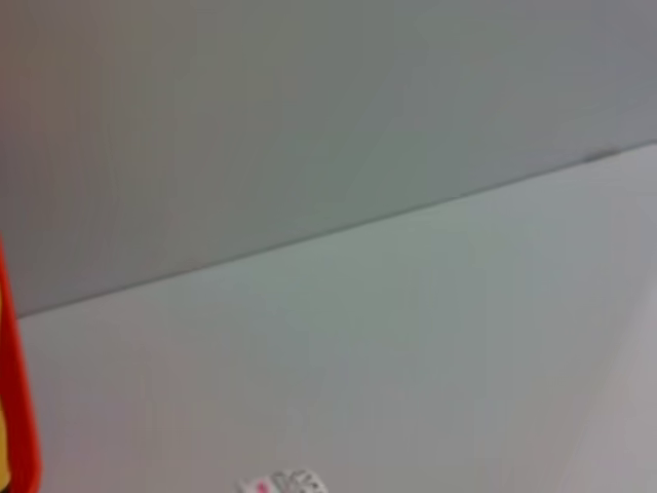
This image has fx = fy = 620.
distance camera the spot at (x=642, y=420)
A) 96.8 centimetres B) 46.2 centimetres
B
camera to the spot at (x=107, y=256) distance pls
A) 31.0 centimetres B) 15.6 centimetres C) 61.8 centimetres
C
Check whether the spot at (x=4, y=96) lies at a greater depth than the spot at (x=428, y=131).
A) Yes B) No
B
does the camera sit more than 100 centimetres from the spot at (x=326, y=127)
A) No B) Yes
A
